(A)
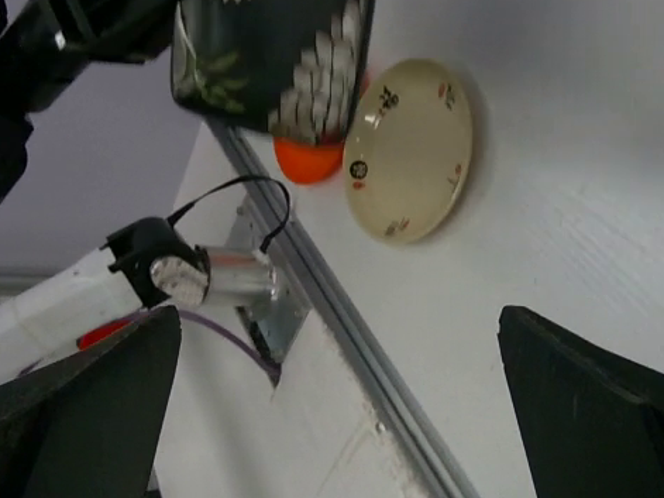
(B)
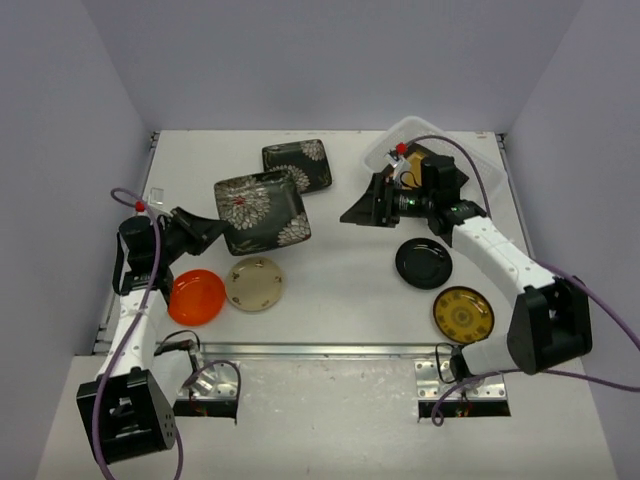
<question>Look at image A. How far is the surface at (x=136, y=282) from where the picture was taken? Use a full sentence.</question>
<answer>The camera sees the surface at (x=136, y=282) at a depth of 20 inches.</answer>
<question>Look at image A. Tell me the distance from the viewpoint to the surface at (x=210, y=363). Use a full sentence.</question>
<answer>The surface at (x=210, y=363) has a depth from the camera of 29 inches.</answer>
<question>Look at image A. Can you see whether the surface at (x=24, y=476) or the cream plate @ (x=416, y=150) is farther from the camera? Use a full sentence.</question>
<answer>Looking at the surface at (x=24, y=476) and the cream plate @ (x=416, y=150), the one further back is the cream plate @ (x=416, y=150).</answer>
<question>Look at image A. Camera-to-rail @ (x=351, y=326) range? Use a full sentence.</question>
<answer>The z-distance from the camera to the rail @ (x=351, y=326) is 20 inches.</answer>
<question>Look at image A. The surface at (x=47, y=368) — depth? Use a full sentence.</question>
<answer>In camera coordinates, the surface at (x=47, y=368) has a depth of 4 inches.</answer>
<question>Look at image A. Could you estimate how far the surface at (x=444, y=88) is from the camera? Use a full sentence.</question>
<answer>Seen from the camera, the surface at (x=444, y=88) lies at a depth of 16 inches.</answer>
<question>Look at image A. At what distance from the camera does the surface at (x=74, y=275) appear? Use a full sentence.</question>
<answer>The picture puts the surface at (x=74, y=275) at a depth of 20 inches.</answer>
